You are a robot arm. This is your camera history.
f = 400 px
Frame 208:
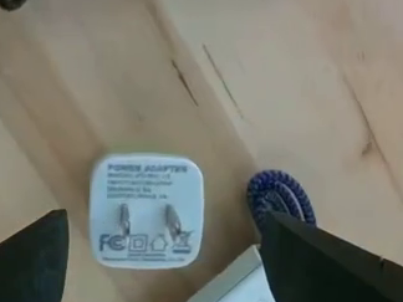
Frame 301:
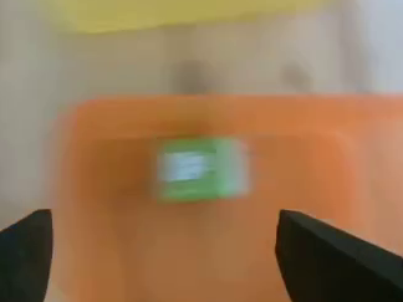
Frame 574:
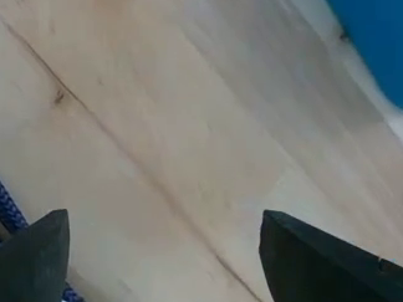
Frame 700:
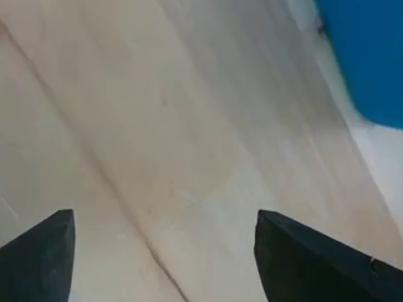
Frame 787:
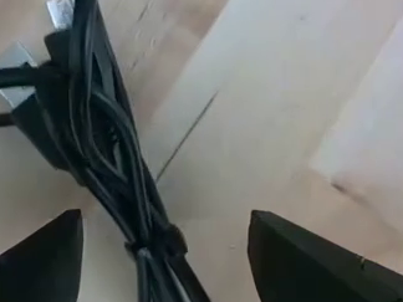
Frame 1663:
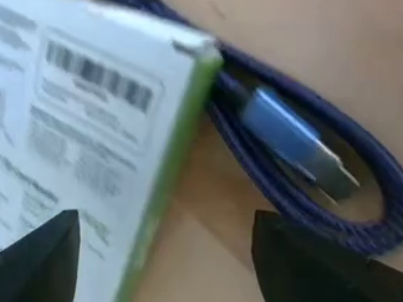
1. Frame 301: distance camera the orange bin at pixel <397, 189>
274 millimetres.
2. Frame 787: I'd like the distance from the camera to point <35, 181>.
103 millimetres.
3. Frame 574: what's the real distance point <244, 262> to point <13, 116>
104 millimetres.
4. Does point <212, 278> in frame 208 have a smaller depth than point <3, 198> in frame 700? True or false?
False.
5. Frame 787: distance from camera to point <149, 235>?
96 millimetres.
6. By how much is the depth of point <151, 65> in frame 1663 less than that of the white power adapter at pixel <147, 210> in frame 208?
46 millimetres.
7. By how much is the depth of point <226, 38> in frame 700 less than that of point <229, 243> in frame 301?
94 millimetres.
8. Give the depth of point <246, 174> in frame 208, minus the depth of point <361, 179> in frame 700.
-24 millimetres.
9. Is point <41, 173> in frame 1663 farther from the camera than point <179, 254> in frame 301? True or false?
False.
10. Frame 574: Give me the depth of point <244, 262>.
164 millimetres.
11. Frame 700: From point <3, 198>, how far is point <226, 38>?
90 millimetres.
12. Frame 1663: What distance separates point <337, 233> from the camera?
104 millimetres.
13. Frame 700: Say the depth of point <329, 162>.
171 millimetres.
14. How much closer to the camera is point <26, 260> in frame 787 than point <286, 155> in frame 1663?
30 millimetres.
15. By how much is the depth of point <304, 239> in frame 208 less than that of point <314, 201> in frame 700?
79 millimetres.
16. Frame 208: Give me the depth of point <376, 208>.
170 millimetres.
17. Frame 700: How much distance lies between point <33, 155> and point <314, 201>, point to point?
110 millimetres.
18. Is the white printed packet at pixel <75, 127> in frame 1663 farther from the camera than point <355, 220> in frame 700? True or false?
False.
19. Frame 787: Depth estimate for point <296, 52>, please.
122 millimetres.
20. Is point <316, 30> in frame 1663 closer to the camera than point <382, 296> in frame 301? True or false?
False.
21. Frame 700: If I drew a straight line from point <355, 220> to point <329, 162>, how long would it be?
30 millimetres.
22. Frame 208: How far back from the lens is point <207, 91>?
150 millimetres.
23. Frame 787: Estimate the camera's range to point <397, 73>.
131 millimetres.
